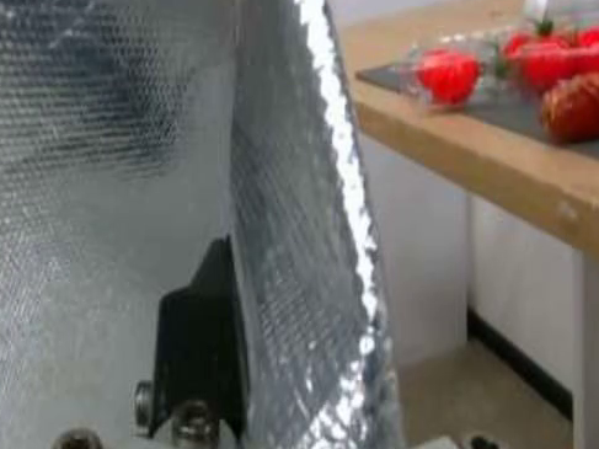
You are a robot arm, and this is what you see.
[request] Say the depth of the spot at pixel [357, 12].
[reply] 135.0 centimeters
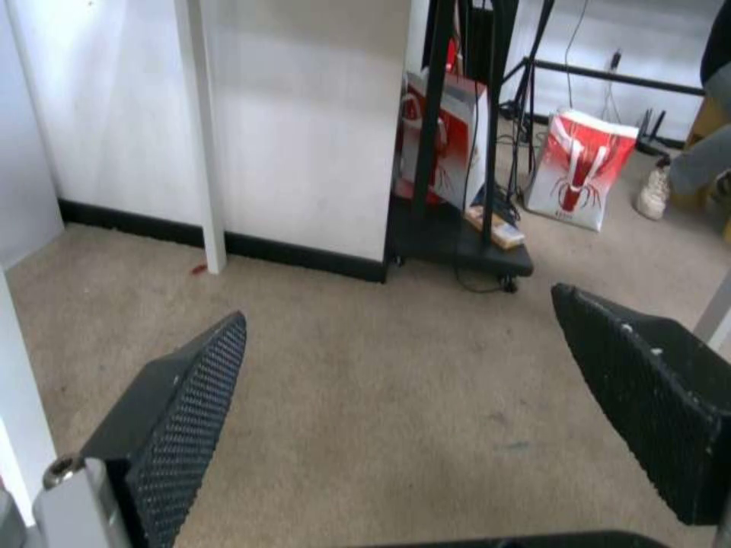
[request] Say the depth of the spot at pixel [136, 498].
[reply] 6.8 centimeters
